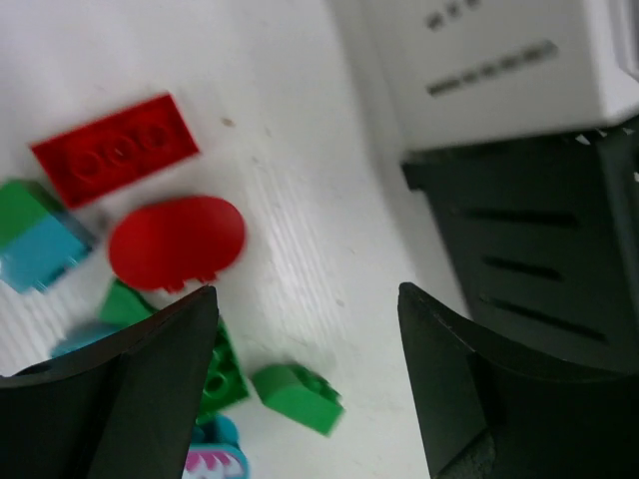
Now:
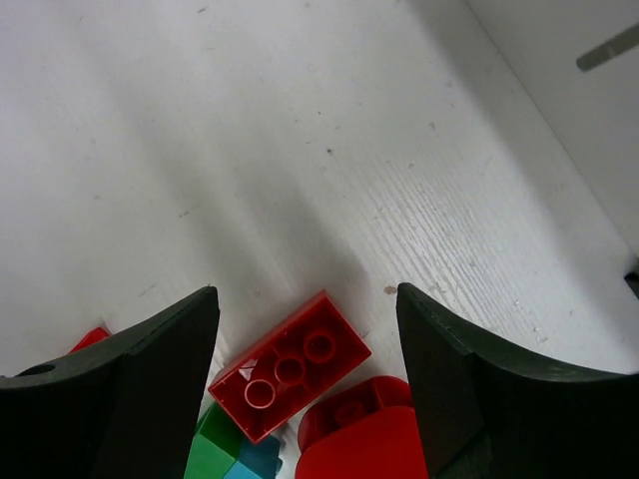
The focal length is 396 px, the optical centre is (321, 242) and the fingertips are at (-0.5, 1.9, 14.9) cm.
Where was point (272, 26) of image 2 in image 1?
out of view
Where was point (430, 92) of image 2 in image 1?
out of view
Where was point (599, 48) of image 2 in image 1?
out of view
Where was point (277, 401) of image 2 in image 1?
[101, 175]
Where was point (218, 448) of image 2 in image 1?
[31, 197]
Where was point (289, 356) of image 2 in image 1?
[121, 138]
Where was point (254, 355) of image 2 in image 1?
[85, 131]
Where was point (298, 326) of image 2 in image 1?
[136, 114]
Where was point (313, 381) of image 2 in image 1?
[140, 163]
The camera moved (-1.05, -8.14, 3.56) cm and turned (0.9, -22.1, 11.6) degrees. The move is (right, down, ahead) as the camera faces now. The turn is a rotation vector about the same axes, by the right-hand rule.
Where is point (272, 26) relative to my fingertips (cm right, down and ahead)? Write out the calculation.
In image 1: out of view, so can't triangulate
Depth by eye ≈ 17.7 cm
Right of the camera = (x - centre x) × depth / focal length = (272 - 321) × 17.7 / 396 = -2.2 cm
Down from the camera = (y - centre y) × depth / focal length = (26 - 242) × 17.7 / 396 = -9.7 cm
From the fingertips = (right, down, depth) - fingertips = (-2.2, -9.7, 17.7) - (-0.5, 1.9, 14.9) = (-1.7, -11.6, 2.8) cm
Would the fingertips close on that exact spot? no
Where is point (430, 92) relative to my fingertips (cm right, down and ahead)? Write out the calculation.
In image 1: out of view, so can't triangulate
Depth by eye ≈ 18.0 cm
Right of the camera = (x - centre x) × depth / focal length = (430 - 321) × 18.0 / 396 = 5.0 cm
Down from the camera = (y - centre y) × depth / focal length = (92 - 242) × 18.0 / 396 = -6.8 cm
From the fingertips = (right, down, depth) - fingertips = (5.0, -6.8, 18.0) - (-0.5, 1.9, 14.9) = (5.5, -8.7, 3.1) cm
Would the fingertips close on that exact spot? no
